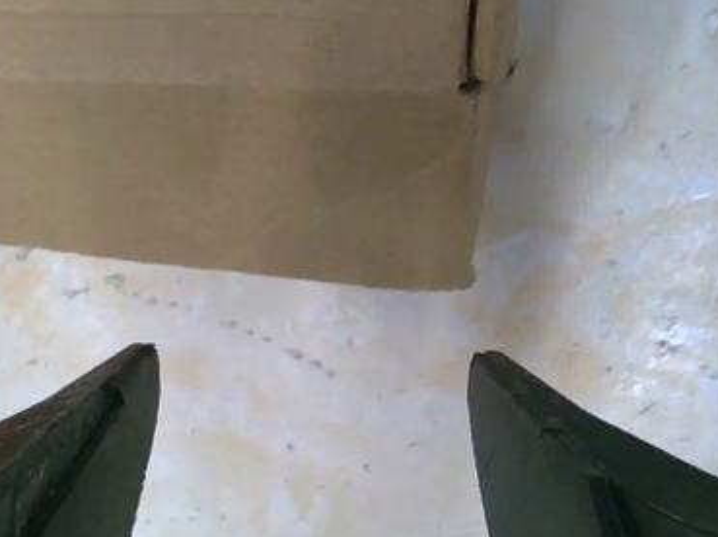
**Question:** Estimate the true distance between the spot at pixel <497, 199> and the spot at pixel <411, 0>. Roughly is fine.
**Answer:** 8 cm

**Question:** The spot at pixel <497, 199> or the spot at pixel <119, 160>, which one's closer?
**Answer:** the spot at pixel <119, 160>

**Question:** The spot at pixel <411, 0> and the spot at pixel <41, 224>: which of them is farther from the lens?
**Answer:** the spot at pixel <41, 224>

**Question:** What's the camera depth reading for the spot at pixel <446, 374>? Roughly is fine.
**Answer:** 22 cm

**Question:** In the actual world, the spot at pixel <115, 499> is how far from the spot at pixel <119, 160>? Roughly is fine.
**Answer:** 8 cm

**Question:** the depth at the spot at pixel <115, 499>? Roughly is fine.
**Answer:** 12 cm

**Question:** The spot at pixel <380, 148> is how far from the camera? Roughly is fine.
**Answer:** 15 cm

